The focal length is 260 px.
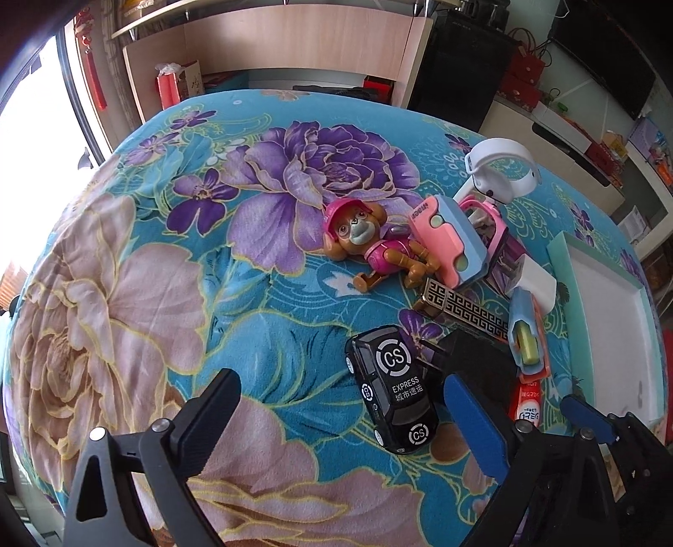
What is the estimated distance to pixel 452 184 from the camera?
235 mm

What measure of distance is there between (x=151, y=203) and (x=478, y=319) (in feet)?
0.915

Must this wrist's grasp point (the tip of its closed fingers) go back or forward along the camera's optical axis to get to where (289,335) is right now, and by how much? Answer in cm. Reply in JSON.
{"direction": "forward", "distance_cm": 1.9}

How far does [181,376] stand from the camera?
0.128 m

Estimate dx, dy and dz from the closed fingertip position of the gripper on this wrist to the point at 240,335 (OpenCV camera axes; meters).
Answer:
(-0.060, -0.012, 0.015)

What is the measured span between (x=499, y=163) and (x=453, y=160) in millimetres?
92

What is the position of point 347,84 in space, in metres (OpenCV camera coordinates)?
(0.035, -1.230, 1.123)

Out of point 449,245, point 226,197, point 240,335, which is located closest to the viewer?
point 240,335

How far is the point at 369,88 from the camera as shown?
1017 millimetres

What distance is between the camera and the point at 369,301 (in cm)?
16.6

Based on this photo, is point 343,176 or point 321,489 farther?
point 343,176

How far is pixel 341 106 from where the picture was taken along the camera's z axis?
28.8 cm

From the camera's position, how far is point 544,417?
140 mm

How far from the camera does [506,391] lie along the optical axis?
12.2 centimetres

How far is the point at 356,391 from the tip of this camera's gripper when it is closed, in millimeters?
23

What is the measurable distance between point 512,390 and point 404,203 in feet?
0.565

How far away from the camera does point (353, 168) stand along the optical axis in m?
0.226

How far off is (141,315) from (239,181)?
139 millimetres

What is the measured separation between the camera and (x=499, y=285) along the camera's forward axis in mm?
194

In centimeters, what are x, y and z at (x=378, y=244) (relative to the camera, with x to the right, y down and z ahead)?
(2.3, -3.3, 15.9)

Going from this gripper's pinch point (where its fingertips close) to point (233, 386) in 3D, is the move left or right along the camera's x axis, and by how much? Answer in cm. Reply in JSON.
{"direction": "left", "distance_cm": 4.7}

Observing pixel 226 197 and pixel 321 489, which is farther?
pixel 226 197

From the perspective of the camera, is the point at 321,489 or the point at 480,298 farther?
the point at 480,298

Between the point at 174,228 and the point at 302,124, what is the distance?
193 mm

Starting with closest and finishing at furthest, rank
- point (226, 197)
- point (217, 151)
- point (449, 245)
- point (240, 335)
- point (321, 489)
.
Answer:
point (321, 489)
point (240, 335)
point (449, 245)
point (226, 197)
point (217, 151)

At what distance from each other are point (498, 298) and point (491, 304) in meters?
0.013

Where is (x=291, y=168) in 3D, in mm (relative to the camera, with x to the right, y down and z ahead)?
(-46, -119, 215)
